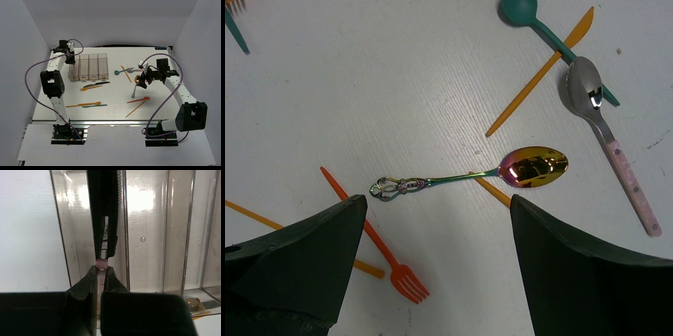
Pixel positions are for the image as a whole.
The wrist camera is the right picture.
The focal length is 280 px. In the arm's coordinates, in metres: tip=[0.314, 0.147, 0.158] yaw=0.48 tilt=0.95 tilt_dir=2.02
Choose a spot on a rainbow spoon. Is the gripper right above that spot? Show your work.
Rainbow spoon: at (470, 175)
Going straight down, the gripper lands at: (436, 195)
Error right in the picture ≈ 0.035 m
Error up in the picture ≈ 0.022 m
Picture right, in the arm's axes = (cos(yaw), sin(yaw)) = (cos(0.48), sin(0.48)) = (0.887, 0.462)
Picture up, in the arm's axes = (-sin(yaw), cos(yaw)) = (-0.462, 0.887)
Move = error right · picture right + error up · picture up = 0.035 · (0.887, 0.462) + 0.022 · (-0.462, 0.887) = (0.021, 0.036) m
Goal = tip + move = (0.314, 0.147) + (0.021, 0.036) = (0.335, 0.183) m
Length of the move = √(0.021² + 0.036²) = 0.042 m
Lined up (within 0.02 m)? 0.042 ≥ 0.02, so no
